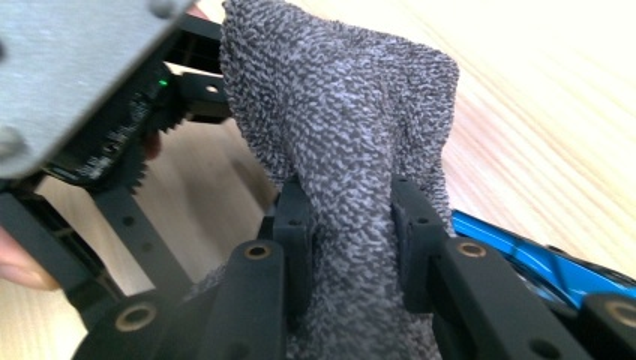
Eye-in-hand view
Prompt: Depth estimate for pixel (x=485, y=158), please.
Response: 15.9 cm

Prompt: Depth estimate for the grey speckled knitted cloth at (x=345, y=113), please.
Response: 8.1 cm

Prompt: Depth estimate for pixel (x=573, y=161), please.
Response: 15.1 cm

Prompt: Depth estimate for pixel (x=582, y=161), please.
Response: 15.0 cm

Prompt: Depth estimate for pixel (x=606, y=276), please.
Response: 9.7 cm

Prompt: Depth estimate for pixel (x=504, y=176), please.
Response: 15.4 cm

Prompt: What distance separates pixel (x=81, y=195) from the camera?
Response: 19.3 cm

